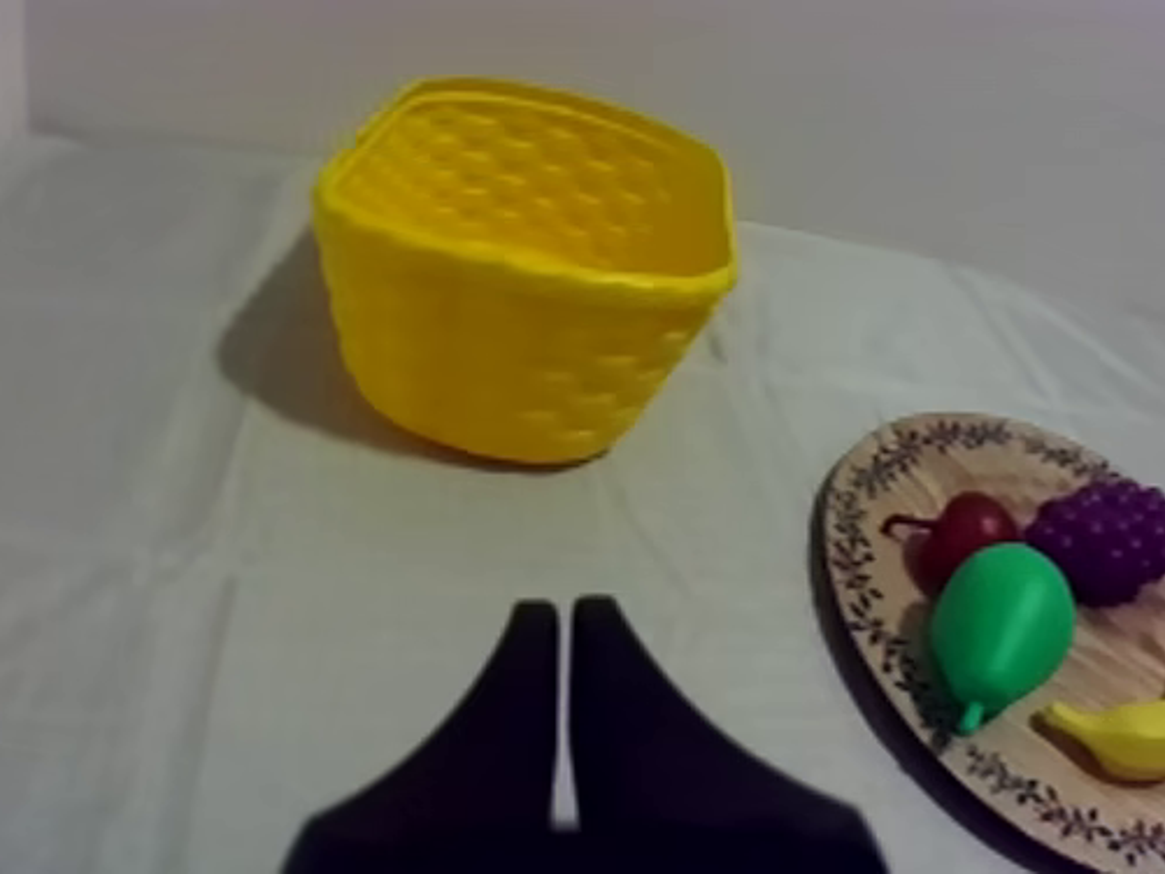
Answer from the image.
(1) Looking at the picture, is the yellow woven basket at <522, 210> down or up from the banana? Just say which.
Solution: up
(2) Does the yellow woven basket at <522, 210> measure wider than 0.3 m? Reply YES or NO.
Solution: NO
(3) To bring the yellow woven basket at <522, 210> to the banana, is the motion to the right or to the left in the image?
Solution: right
